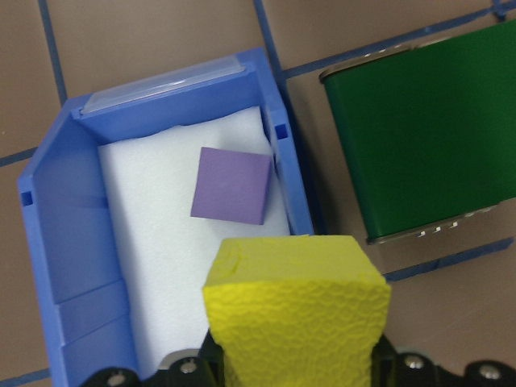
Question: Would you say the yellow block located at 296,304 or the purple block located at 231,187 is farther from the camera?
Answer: Between the purple block located at 231,187 and the yellow block located at 296,304, the one that lies farther from the camera is the purple block.

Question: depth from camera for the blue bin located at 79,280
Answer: The camera sees the blue bin located at 79,280 at a depth of 306 millimetres.

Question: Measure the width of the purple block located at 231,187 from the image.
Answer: Width-wise, the purple block located at 231,187 comes in at 60 millimetres.

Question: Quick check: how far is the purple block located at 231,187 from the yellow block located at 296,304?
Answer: The real-world distance between the purple block located at 231,187 and the yellow block located at 296,304 is approximately 202 millimetres.

